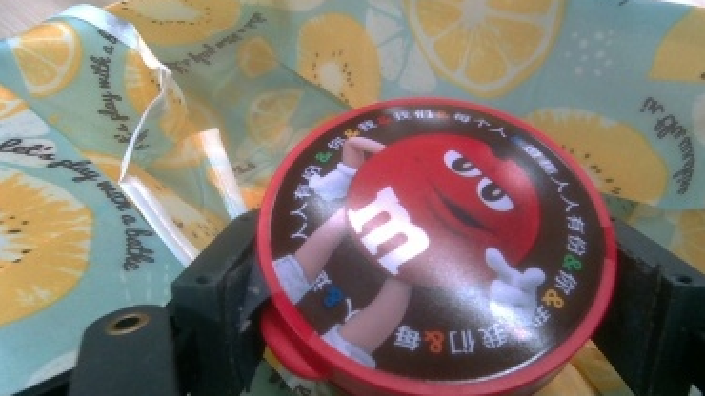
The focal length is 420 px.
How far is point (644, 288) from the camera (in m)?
0.070
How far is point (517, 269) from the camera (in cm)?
6.9
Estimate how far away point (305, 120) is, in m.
0.180
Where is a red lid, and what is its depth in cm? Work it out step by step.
Position in the image: (437, 246)
Edges: (260, 259), (614, 259)
Span in pixels = 614 − 260 = 354 px
Actual span ≈ 6.1 cm
Distance from the camera = focal length × actual span ÷ span in pixels = 420 × 6.1 ÷ 354 = 7.2 cm
